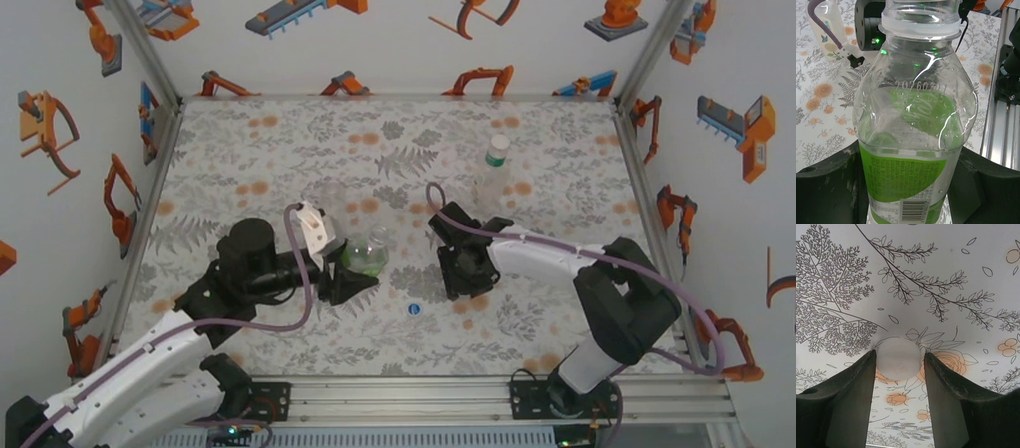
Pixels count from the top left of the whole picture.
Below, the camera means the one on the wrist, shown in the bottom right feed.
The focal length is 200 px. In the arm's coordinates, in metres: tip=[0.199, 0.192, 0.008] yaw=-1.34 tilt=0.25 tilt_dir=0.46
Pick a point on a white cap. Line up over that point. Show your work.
White cap: pixel (899, 354)
Spot straight below the gripper: (899, 355)
Gap right in the image: about 0.000 m
Gap up in the image: about 0.008 m
Image right, in the arm's axes = (cos(yaw), sin(yaw)) = (cos(-1.34), sin(-1.34)) = (0.229, -0.973)
Image up, in the arm's axes = (-sin(yaw), cos(yaw)) = (0.973, 0.229)
Move = gap right * image right + gap up * image up = 0.000 * (0.229, -0.973) + 0.008 * (0.973, 0.229) = (0.008, 0.002) m
Target = tip + move = (0.199, 0.192) + (0.008, 0.002) = (0.207, 0.194) m
Length of the move = sqrt(0.008^2 + 0.002^2) = 0.008 m
Lined up to begin with (within 0.02 m)? 0.008 < 0.02, so yes
